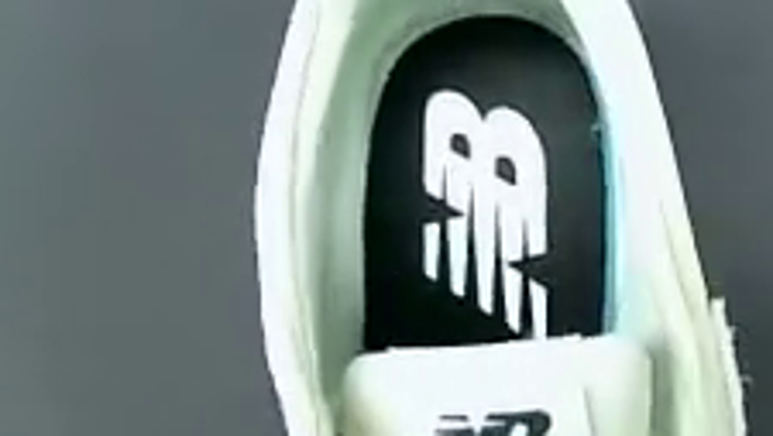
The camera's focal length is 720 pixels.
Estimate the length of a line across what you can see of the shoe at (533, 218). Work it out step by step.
Actual span ~ 7.9 cm
Opposite edges: (263, 286), (679, 182)
Span in pixels = sqrt((679 - 263)**2 + (286 - 182)**2) = 429 px
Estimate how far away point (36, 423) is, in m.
0.202
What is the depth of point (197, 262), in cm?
21.0
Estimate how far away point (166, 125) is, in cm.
21.7
